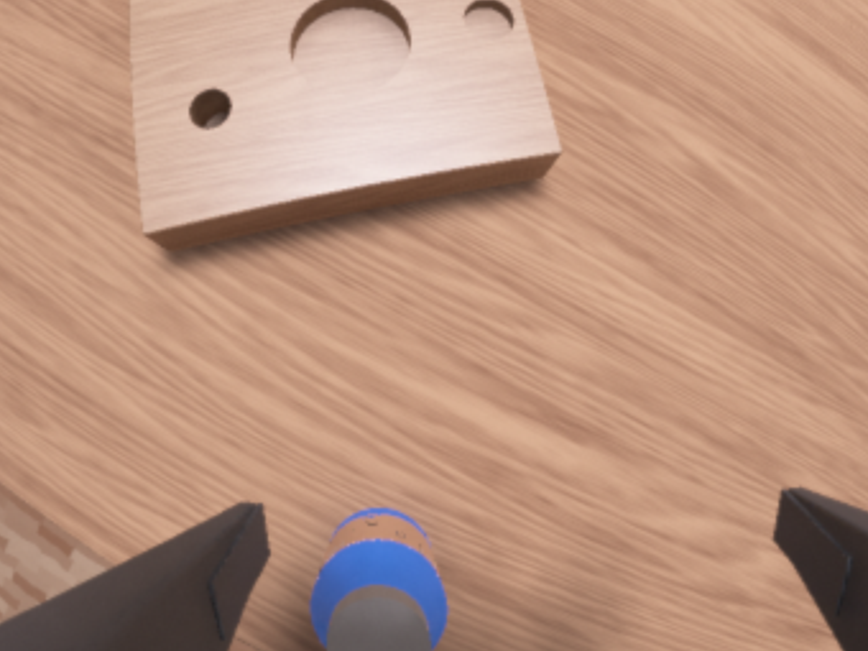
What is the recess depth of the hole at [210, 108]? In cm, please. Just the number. 2.5
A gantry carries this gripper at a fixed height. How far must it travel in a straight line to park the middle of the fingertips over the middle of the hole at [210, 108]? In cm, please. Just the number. 17.3
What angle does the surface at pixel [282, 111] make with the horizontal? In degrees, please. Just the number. 0
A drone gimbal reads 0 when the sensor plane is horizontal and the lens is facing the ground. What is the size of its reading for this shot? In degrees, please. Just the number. 7
